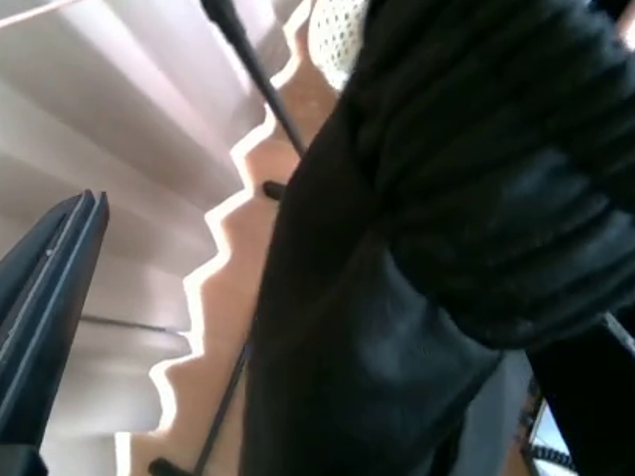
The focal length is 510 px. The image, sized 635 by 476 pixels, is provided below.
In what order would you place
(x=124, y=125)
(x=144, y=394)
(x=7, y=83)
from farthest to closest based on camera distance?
(x=144, y=394), (x=124, y=125), (x=7, y=83)

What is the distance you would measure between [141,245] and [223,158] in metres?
0.357

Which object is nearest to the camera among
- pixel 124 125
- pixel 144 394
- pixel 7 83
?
pixel 7 83

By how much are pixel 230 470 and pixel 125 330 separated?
0.465 m

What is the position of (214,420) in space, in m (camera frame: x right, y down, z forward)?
(-0.263, 0.463, 1.279)

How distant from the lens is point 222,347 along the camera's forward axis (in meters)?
1.343

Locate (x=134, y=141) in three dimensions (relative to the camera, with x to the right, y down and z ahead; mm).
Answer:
(-378, -200, 1016)

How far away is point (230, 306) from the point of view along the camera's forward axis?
136.9 centimetres

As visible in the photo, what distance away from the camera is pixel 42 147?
777mm

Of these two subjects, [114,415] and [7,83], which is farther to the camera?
[114,415]

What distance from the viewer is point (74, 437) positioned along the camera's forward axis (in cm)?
105.7

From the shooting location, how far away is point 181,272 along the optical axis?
4.362 feet

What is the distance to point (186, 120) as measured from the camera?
1135mm

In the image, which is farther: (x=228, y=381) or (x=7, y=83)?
(x=228, y=381)

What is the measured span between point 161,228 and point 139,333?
0.239 m

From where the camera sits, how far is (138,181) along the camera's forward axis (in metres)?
1.070

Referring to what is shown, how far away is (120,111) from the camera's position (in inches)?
36.83

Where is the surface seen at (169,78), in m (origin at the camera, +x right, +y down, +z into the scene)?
(-0.326, -0.350, 1.084)

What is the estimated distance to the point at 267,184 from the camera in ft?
4.631

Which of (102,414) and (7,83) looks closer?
(7,83)

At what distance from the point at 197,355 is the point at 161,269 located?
0.886ft

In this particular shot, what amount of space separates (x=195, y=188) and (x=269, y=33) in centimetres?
45.5

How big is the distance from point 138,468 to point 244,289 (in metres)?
0.545
